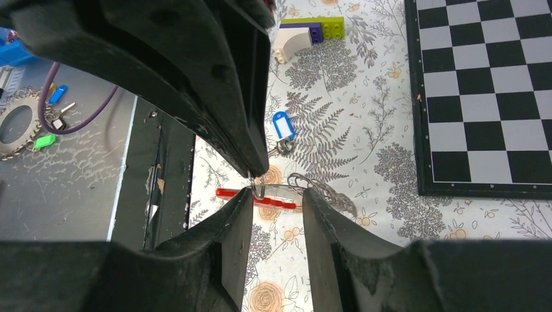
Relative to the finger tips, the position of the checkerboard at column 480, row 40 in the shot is higher.
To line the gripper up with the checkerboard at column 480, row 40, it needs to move 25.0 centimeters to the right.
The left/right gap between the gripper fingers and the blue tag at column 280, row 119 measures 0.4 centimeters to the right.
